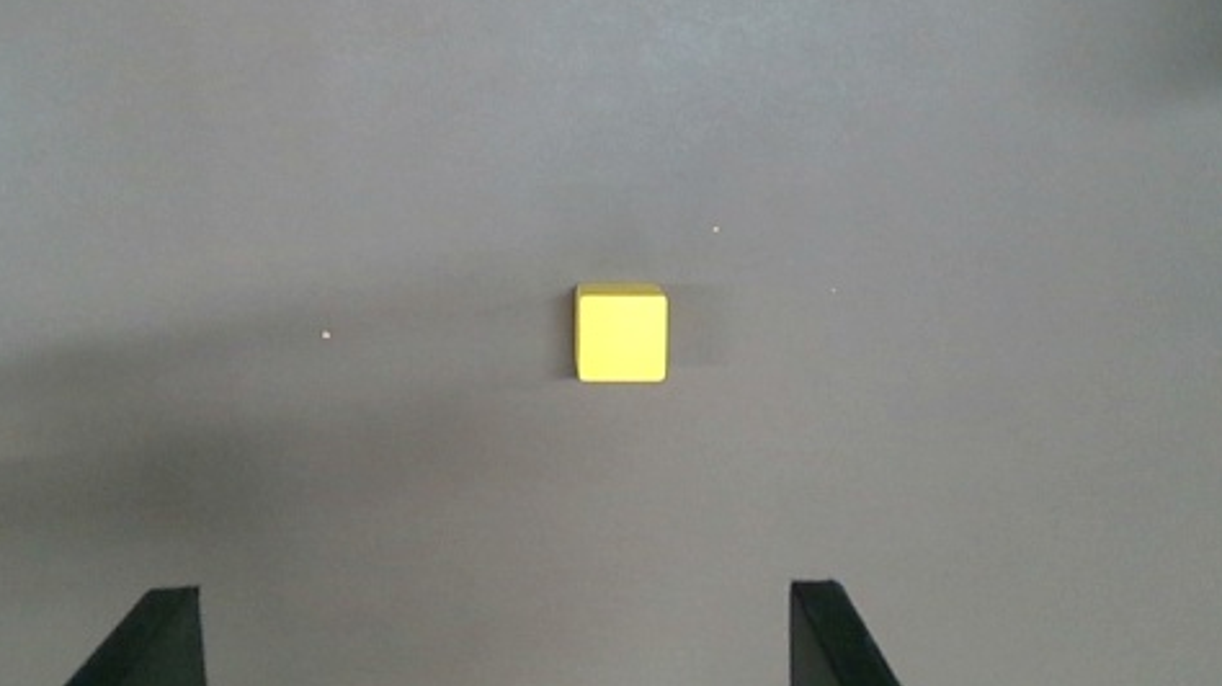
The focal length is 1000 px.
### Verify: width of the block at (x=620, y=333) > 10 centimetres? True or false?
False

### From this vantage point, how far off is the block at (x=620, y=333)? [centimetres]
57.2 centimetres

